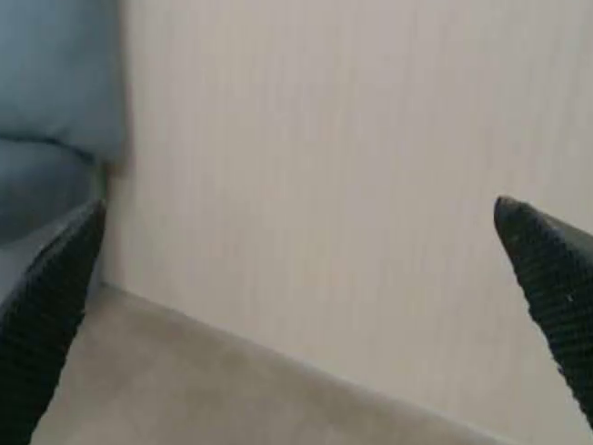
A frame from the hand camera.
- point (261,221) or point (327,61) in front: Point (327,61)
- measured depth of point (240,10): 78 centimetres
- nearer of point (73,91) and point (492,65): Point (492,65)
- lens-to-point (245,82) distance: 81 centimetres
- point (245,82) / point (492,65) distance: 41 centimetres
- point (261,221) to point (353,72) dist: 28 centimetres
